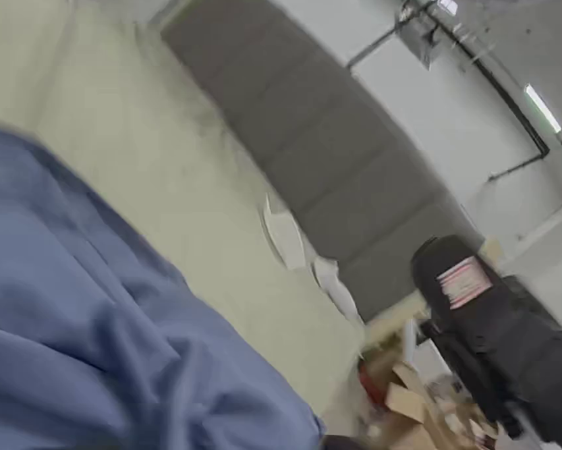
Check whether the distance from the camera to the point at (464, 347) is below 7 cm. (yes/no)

No.

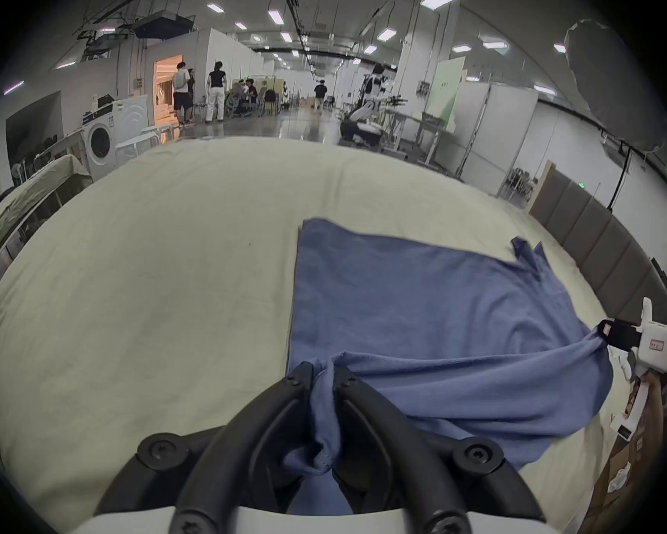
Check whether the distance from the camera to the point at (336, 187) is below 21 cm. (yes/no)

No.

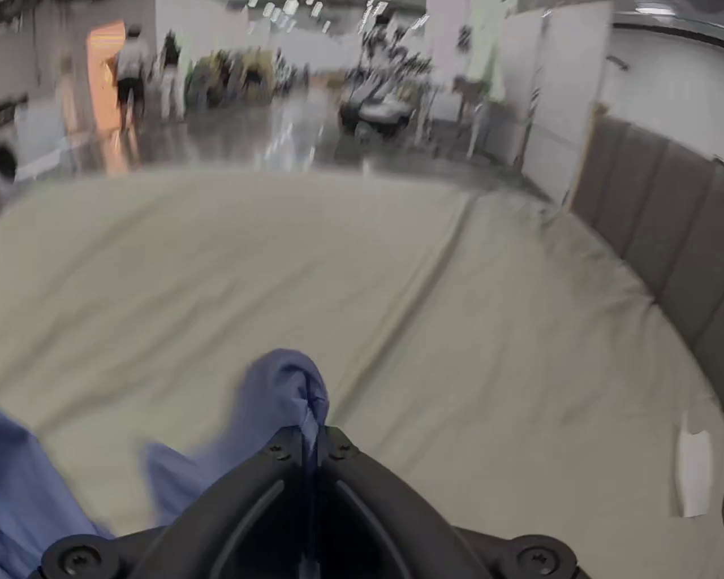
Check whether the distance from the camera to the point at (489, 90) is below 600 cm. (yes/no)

Yes.

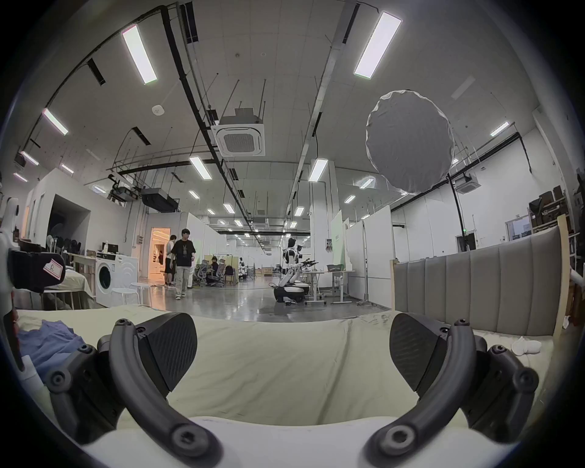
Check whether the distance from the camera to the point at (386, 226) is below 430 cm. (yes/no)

Yes.

